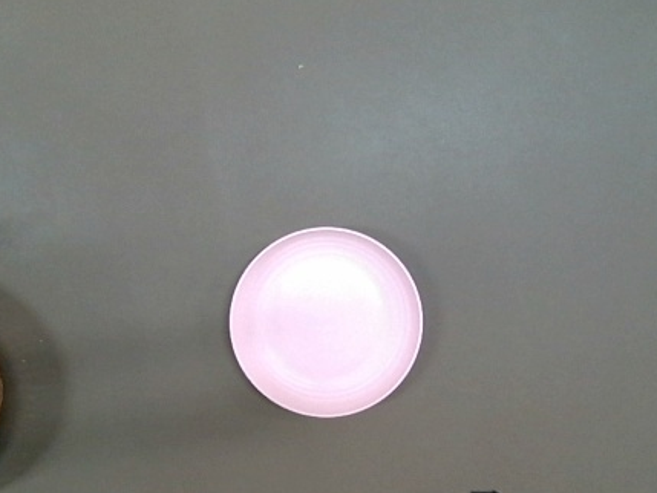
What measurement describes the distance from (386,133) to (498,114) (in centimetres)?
11.6

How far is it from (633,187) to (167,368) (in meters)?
0.53

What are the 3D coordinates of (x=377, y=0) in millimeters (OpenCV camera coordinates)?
(49, -245, 609)

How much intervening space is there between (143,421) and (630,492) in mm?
543

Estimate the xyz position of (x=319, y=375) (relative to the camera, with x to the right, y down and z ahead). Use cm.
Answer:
(-1.0, 13.7, 61.9)

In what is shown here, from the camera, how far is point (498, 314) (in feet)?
2.05

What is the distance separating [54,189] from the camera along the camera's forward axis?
61.6cm

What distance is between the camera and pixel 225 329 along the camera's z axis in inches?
24.54

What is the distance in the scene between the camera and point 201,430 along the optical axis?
0.63m

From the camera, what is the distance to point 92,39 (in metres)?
0.61

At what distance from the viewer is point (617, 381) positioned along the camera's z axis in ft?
2.06

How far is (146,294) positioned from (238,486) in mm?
231

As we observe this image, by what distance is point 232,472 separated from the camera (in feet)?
2.07

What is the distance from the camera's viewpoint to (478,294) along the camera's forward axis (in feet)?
2.04

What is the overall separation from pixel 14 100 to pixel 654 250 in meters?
0.68

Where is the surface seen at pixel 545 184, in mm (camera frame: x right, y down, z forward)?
(226, -64, 618)

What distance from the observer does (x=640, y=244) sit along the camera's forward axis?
621mm

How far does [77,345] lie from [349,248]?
30.6cm
